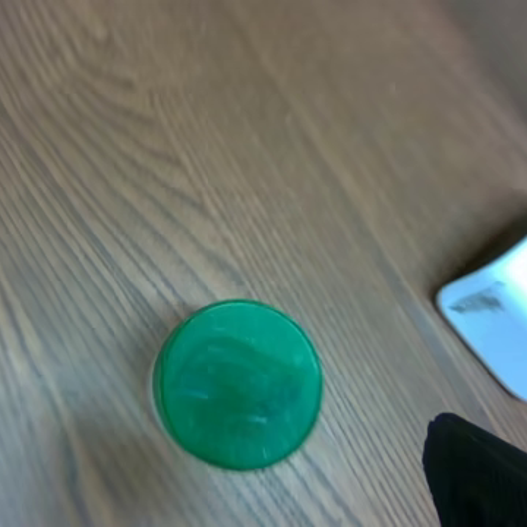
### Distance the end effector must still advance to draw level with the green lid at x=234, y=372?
Approx. 7.5 cm

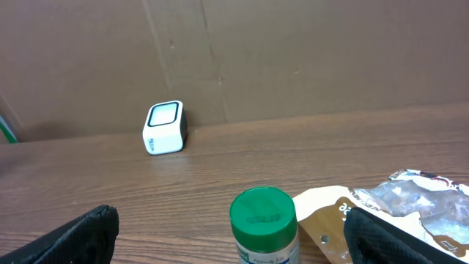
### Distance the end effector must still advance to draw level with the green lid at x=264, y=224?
Approx. 8.9 cm

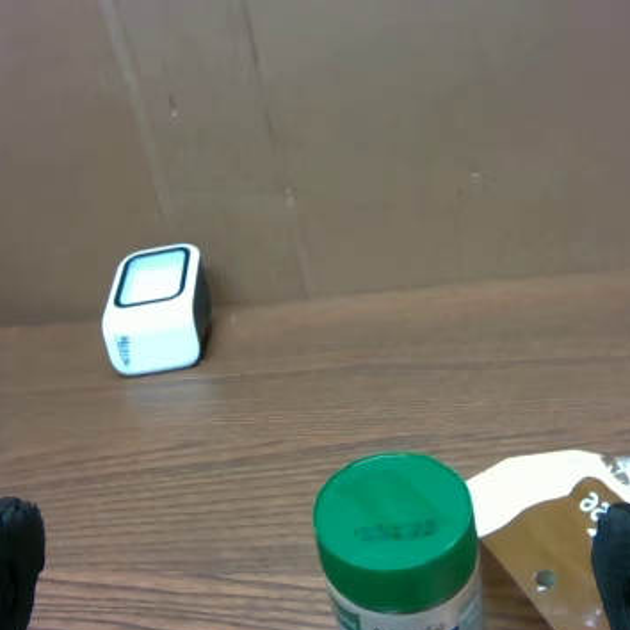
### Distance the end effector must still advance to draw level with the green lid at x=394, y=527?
Approx. 9.8 cm

